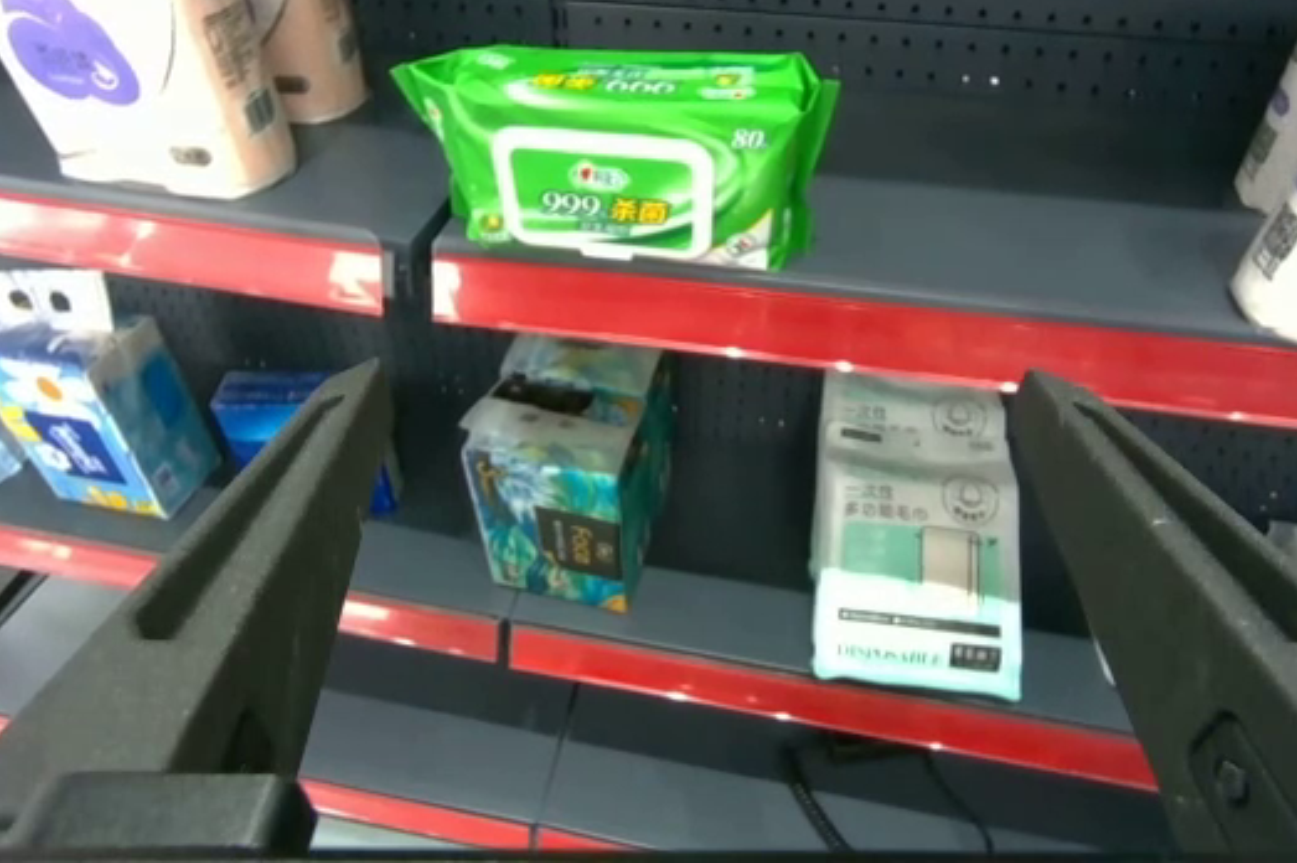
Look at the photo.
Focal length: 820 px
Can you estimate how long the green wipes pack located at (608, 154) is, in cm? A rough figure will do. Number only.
19
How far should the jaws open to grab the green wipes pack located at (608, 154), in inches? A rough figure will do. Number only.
4
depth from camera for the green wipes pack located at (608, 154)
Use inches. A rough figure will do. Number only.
16
